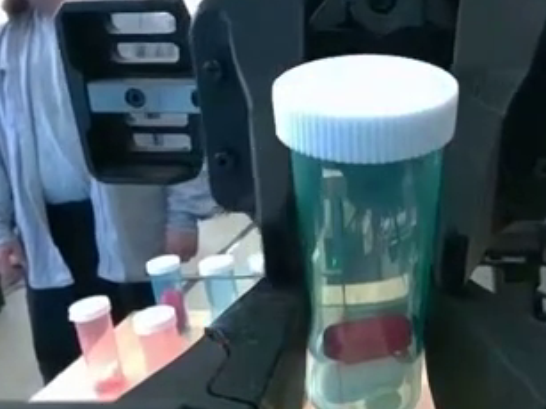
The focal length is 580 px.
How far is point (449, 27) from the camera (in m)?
0.15
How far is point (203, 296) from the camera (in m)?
0.49
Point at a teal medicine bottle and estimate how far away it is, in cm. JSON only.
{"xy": [358, 194], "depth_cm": 8.0}
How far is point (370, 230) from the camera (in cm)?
8.3
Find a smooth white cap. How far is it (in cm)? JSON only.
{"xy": [152, 319], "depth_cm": 36.5}
